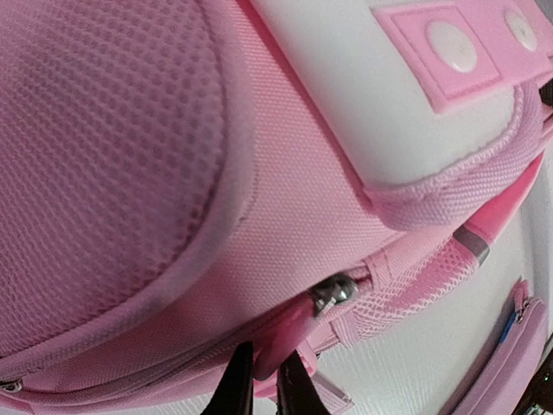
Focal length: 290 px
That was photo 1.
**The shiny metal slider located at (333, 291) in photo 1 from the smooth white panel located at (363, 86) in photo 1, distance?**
about 0.055m

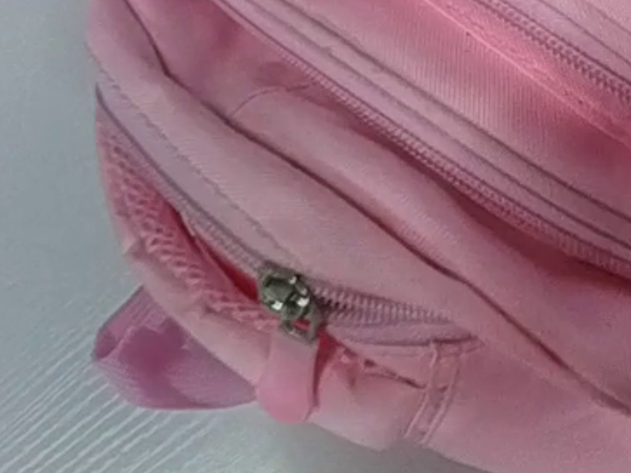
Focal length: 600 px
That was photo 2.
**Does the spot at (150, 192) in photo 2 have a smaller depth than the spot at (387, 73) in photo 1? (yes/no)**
no

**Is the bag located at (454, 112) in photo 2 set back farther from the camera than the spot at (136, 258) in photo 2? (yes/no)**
no

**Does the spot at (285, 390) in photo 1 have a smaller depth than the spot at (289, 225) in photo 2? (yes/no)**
yes

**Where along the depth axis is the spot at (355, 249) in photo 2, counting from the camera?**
about 0.113m

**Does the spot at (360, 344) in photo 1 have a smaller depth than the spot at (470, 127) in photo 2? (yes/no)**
no

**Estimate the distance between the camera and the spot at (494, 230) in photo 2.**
about 0.114m

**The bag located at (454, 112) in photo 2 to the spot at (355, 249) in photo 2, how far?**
about 0.035m

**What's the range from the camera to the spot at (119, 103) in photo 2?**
about 0.135m

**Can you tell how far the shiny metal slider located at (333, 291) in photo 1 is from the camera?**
about 0.079m

